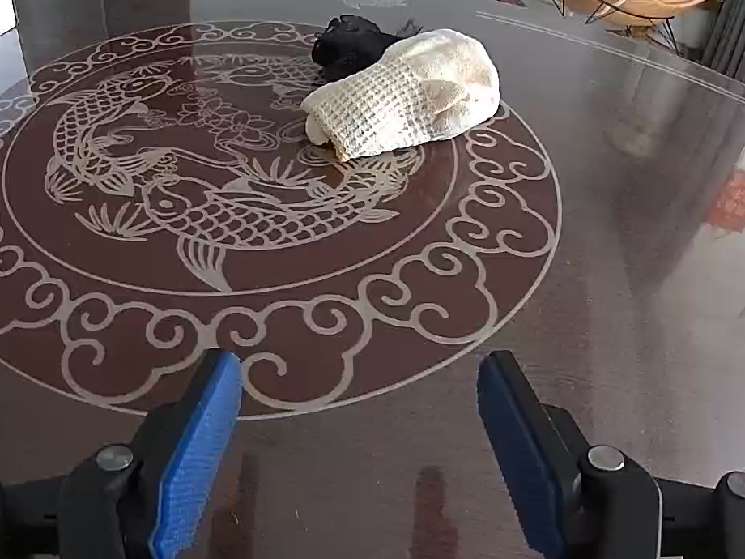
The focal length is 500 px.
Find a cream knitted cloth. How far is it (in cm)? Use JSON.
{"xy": [434, 87], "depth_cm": 22.6}
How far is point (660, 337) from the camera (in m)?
0.171
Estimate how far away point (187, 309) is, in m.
0.167
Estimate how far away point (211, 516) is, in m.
0.115
